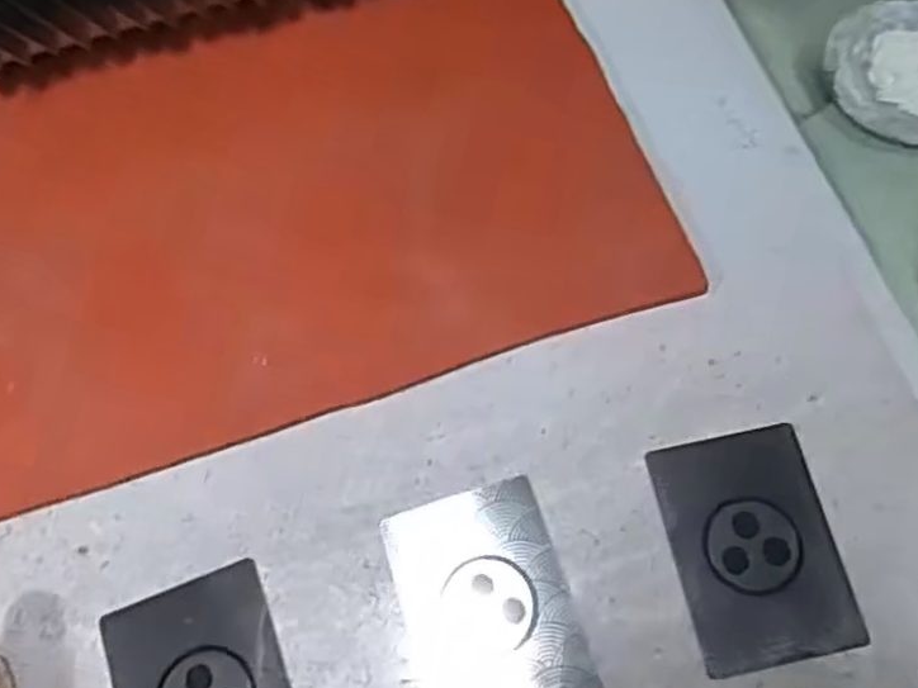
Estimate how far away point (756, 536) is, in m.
0.34
